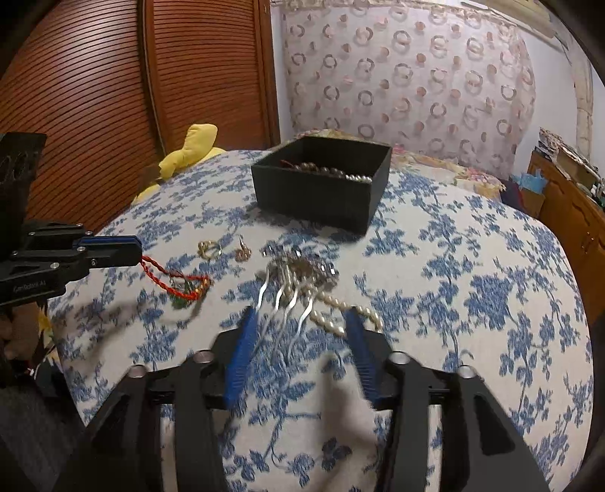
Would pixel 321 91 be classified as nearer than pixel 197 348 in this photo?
No

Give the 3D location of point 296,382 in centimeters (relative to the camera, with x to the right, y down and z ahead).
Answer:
(-0.3, 7.7, 12.6)

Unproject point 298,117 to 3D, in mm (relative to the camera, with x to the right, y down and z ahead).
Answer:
(-23, -1389, 2066)

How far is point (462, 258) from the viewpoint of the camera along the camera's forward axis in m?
0.188

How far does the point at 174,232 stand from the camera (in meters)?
0.251

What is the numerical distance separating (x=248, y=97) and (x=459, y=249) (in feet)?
4.258

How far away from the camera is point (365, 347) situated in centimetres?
8.7

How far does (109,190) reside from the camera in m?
0.618

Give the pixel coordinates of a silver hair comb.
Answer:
[287, 291]

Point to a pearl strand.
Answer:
(337, 304)

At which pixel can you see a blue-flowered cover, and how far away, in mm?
[473,272], 173 mm

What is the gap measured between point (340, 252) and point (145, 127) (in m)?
0.934

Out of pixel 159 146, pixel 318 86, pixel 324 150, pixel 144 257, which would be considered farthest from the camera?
pixel 318 86

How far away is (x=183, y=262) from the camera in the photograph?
0.211m

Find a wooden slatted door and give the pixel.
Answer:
(94,94)

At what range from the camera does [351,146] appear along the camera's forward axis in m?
0.282

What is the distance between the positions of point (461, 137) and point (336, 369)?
7.086 feet

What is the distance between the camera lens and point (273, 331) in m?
0.153

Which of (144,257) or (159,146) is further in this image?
(159,146)

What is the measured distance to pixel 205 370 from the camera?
7.0 cm

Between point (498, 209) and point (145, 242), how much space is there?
1.593 feet
